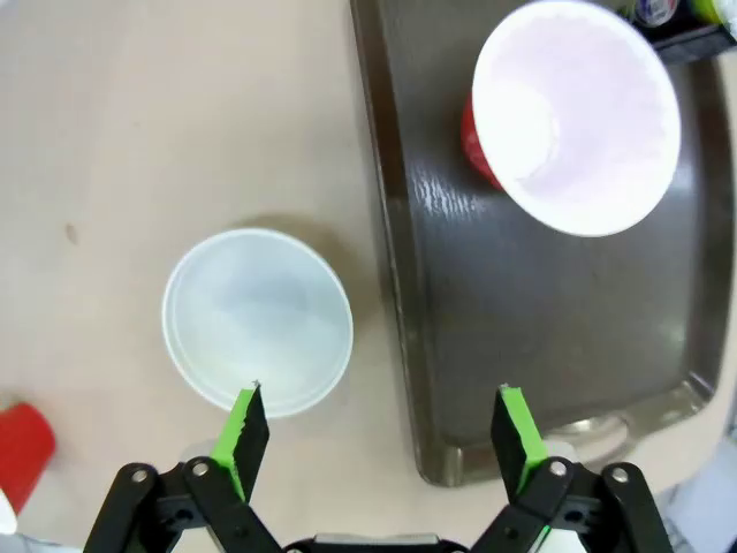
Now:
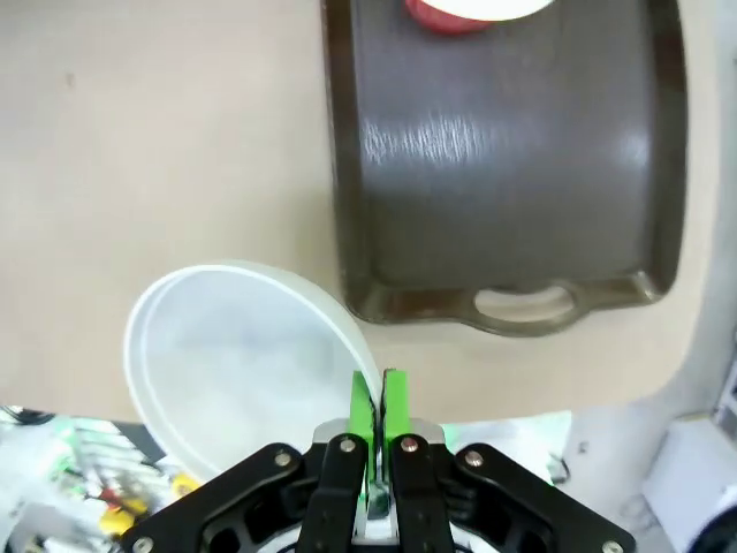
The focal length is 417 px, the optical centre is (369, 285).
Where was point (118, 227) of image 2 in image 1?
[157, 400]
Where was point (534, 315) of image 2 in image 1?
[592, 447]
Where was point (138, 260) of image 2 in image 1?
[185, 432]
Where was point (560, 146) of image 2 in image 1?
[621, 291]
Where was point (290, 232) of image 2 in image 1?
[355, 405]
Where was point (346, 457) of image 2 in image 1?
on the gripper
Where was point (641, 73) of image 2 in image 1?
[694, 196]
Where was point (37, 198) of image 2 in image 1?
[55, 360]
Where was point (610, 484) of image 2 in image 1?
hidden
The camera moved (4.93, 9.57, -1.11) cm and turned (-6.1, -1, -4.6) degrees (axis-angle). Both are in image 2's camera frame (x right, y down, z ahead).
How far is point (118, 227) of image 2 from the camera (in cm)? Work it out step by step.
In image 1: (157, 400)
Lens distortion: too large to triangulate
Depth by eye ≈ 31.4 cm
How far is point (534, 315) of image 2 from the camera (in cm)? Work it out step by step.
In image 1: (592, 447)
Lens distortion: too large to triangulate
Depth by eye ≈ 32.1 cm
